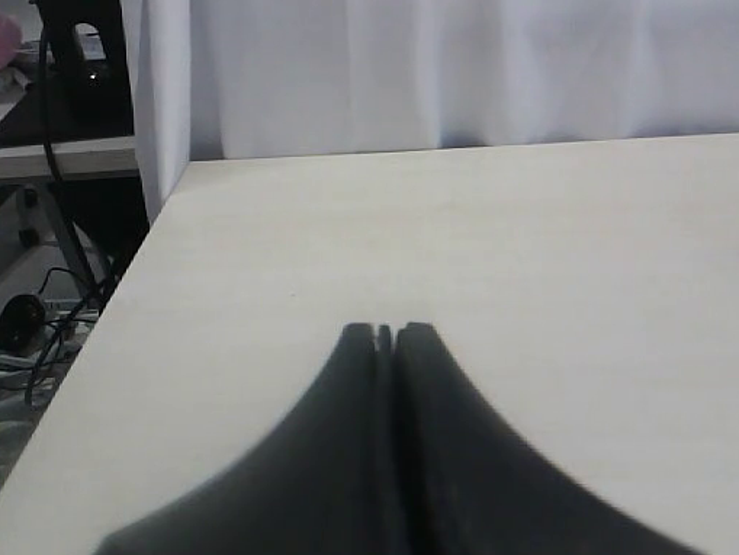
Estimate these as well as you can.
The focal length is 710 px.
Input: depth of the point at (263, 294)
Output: 49.4 centimetres
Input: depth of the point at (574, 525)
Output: 6.3 centimetres
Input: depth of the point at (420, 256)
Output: 52.0 centimetres
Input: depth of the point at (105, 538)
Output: 34.1 centimetres
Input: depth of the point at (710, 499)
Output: 33.4 centimetres
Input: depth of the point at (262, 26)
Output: 60.0 centimetres
